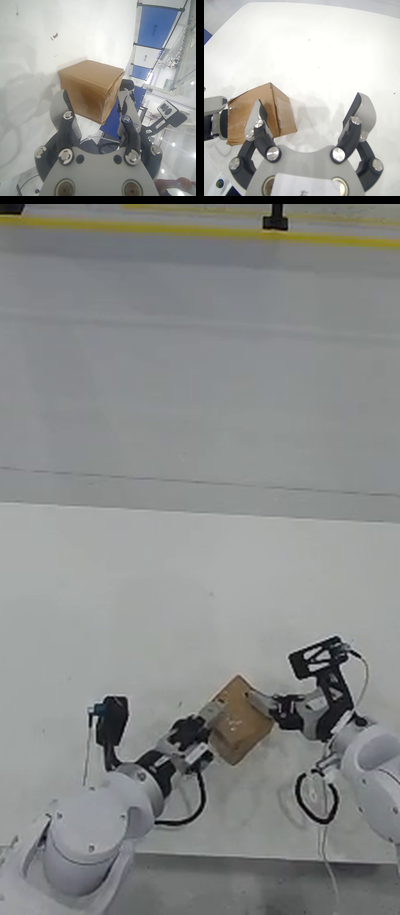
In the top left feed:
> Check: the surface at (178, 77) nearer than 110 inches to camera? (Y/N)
N
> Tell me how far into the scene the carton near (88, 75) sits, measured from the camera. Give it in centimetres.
12.5 centimetres
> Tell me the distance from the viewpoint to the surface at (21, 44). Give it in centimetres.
8.2 centimetres
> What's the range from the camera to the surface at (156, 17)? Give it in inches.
84.6 inches
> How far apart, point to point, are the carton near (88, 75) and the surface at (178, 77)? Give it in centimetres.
639.3 centimetres
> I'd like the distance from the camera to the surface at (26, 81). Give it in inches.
3.9 inches
